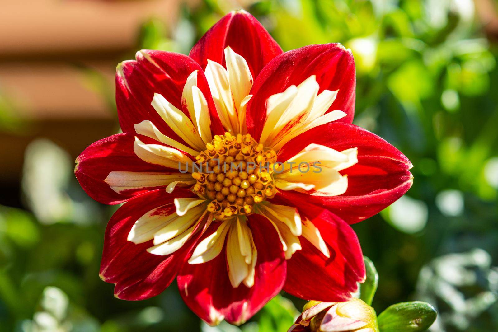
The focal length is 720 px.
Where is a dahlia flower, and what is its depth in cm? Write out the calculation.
Pixel: (239, 172)
Edge pixels: (92, 197), (384, 140)
Size in pixels = √((384 − 92)² + (197 − 140)²) = 298 px
True size ≈ 6.9 cm
Distance = focal length × true size / size in pixels = 720 × 6.9 / 298 = 16.7 cm
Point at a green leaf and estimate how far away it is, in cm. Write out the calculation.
Pixel: (369, 282)
Edge pixels: (367, 304), (369, 258)
Size in pixels = √((369 − 367)² + (304 − 258)²) = 46 px
True size ≈ 1.1 cm
Distance = focal length × true size / size in pixels = 720 × 1.1 / 46 = 17.2 cm
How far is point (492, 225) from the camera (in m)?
0.237
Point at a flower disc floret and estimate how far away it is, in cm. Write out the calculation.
Pixel: (234, 175)
Edge pixels: (213, 214), (254, 140)
Size in pixels = √((254 − 213)² + (214 − 140)²) = 85 px
True size ≈ 2.1 cm
Distance = focal length × true size / size in pixels = 720 × 2.1 / 85 = 17.8 cm
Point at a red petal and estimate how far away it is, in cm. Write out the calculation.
Pixel: (362, 176)
Edge pixels: (290, 141), (404, 192)
Size in pixels = √((404 − 290)² + (192 − 141)²) = 125 px
True size ≈ 2.9 cm
Distance = focal length × true size / size in pixels = 720 × 2.9 / 125 = 16.7 cm
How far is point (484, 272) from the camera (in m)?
0.222
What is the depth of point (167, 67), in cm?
17.1
